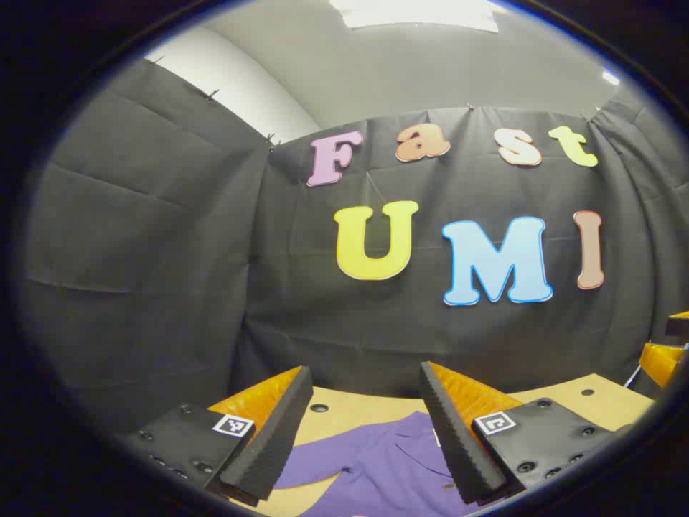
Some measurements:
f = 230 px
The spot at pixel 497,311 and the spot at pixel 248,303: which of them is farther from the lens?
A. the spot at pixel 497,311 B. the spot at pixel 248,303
B

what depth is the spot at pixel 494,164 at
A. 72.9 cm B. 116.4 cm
A

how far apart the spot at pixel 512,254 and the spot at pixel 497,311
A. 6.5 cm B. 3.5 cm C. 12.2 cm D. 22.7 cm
D

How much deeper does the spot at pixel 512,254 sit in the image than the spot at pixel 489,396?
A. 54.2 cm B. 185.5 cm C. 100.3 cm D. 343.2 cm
A

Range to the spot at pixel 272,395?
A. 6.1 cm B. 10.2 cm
B

